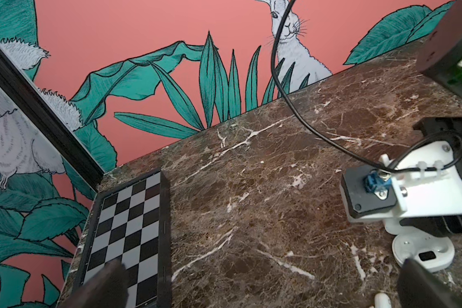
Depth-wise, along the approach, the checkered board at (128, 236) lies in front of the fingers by 24 cm.
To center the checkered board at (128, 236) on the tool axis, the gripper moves 19 cm to the left and 25 cm down.
